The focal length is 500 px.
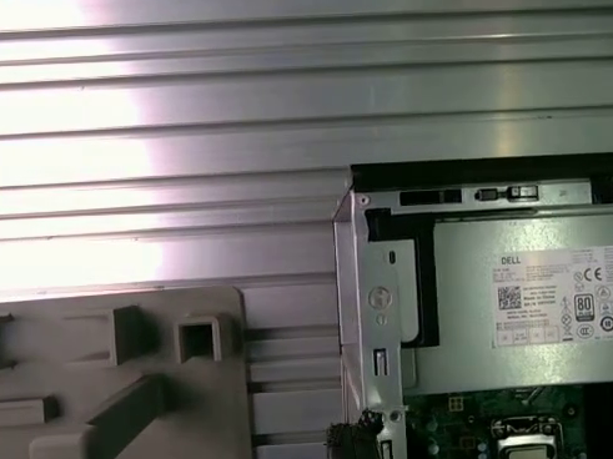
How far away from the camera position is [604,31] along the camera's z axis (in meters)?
0.388

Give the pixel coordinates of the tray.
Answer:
(84,408)

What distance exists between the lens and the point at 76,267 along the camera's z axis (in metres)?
0.377

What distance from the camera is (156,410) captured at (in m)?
0.353

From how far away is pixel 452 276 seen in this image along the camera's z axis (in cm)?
21.7

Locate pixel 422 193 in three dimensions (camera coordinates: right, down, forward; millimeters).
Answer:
(50, -15, 211)

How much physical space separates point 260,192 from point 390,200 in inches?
7.23

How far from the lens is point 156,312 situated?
1.211 feet

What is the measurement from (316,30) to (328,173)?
0.369 feet

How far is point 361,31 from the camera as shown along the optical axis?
389mm

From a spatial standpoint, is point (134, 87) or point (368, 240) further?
point (134, 87)

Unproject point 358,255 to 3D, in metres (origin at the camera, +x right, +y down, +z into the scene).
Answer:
(0.022, 0.011, 0.206)

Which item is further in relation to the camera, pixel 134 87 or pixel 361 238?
pixel 134 87

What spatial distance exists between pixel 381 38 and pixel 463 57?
0.217ft

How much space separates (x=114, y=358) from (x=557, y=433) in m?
0.317

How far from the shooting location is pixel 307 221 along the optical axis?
0.378 m

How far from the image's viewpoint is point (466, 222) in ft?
0.715
